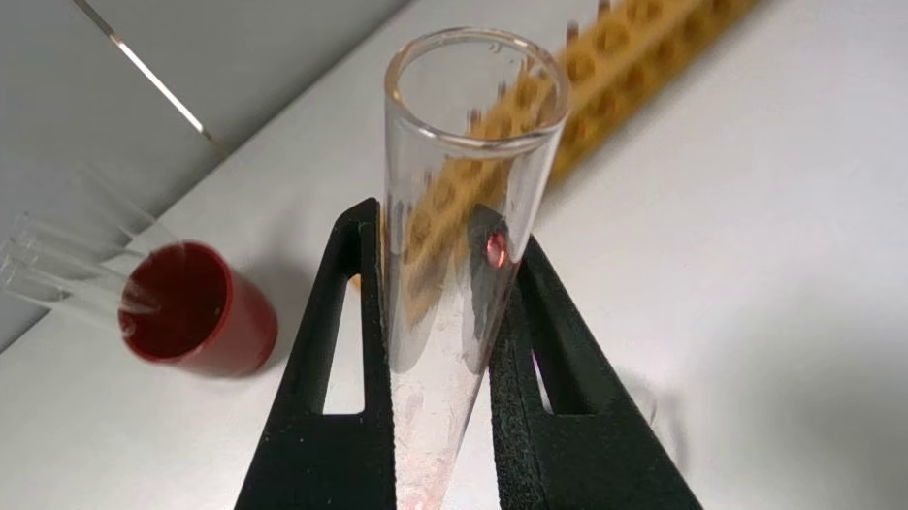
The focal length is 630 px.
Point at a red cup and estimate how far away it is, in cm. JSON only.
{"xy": [205, 346], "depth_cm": 38.3}
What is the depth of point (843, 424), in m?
0.355
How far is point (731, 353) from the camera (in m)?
0.385
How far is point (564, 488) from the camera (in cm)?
7.1
